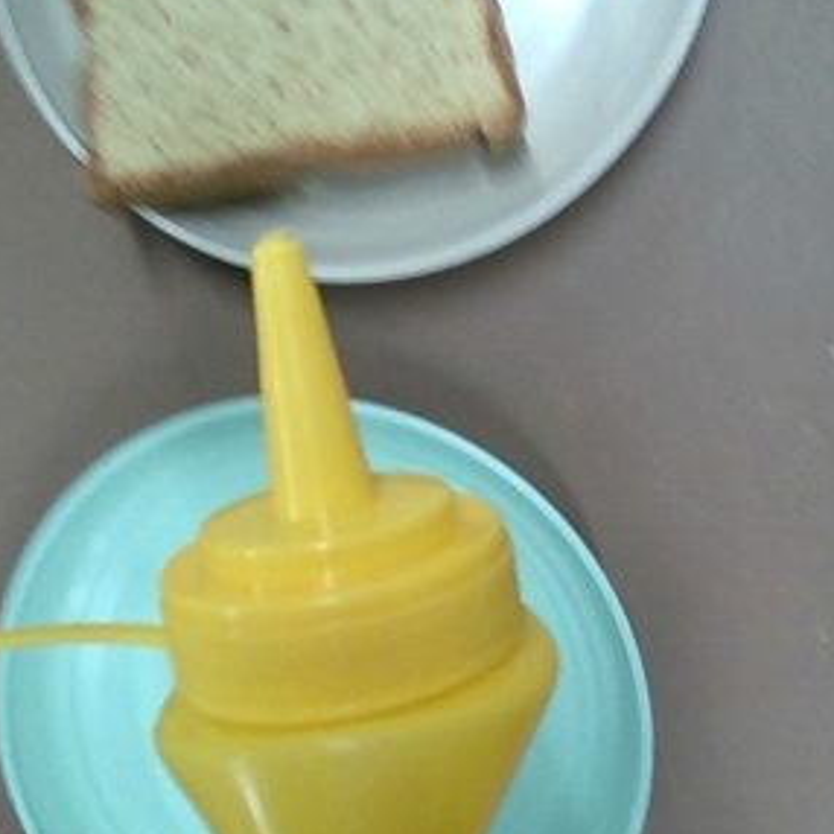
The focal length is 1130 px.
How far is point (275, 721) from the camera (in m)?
0.111
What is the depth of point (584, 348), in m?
0.326
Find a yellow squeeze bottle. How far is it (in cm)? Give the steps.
Position in the image: (363, 660)
Edge pixels: (180, 689), (508, 781)
Size in the image = √((508 − 180)² + (781 − 689)²) = 341 px
True size ≈ 3.6 cm
Depth = focal length × true size ÷ size in the image = 1130 × 3.6 ÷ 341 = 11.9 cm
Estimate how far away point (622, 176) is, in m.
0.316
